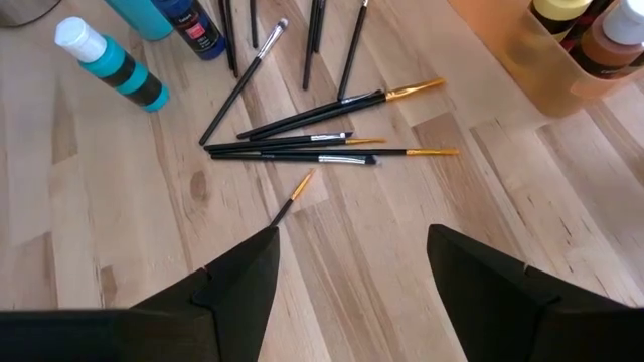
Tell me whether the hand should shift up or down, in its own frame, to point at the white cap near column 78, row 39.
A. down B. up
B. up
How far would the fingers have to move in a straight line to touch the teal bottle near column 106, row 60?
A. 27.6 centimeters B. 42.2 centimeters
A. 27.6 centimeters
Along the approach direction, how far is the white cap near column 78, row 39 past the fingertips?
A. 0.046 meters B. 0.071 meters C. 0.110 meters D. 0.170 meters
D. 0.170 meters
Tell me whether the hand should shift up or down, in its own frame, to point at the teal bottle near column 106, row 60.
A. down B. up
B. up
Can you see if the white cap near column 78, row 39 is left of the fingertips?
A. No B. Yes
B. Yes
